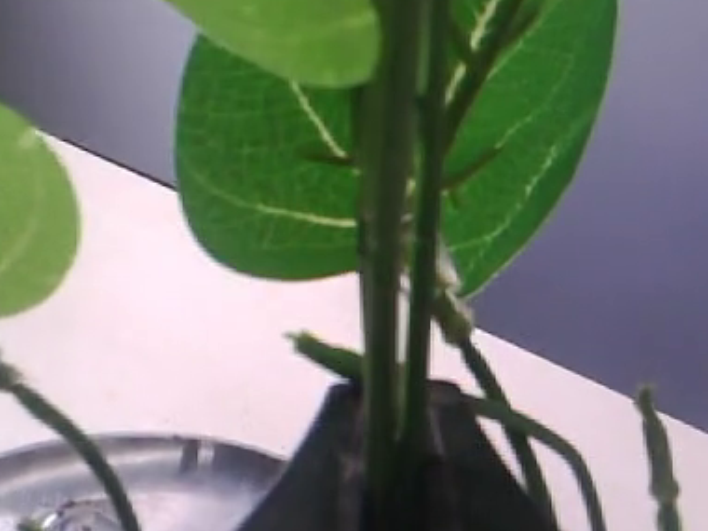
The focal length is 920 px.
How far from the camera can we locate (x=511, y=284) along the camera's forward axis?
3.015 ft

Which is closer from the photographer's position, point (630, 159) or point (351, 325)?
point (351, 325)

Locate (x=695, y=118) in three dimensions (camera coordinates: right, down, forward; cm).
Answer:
(28.8, -12.4, 75.7)

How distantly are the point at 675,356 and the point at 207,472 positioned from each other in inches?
20.86

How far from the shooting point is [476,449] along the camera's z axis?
98 mm

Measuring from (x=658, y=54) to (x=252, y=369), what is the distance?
1.462 feet

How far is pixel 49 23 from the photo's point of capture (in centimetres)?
191.0

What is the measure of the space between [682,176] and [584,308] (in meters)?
0.167

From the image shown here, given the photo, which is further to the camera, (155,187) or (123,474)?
(155,187)

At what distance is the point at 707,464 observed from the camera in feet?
1.663

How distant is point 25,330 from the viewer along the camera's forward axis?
0.570 m

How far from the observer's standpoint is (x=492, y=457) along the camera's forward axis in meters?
0.096

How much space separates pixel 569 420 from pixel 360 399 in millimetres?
447

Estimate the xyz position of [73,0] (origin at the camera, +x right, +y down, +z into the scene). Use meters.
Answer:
(-0.551, -0.522, 1.816)

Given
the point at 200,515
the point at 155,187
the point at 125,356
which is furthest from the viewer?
the point at 155,187

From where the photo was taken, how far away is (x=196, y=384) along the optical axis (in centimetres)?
53.5

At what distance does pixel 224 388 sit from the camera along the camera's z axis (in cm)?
53.3

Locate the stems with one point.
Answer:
(397, 261)
